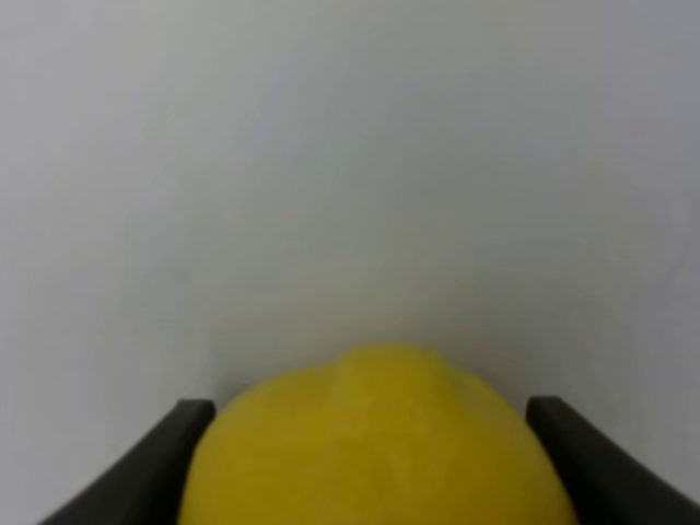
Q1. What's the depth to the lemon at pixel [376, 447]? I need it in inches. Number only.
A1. 3.4

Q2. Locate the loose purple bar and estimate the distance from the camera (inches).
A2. not found

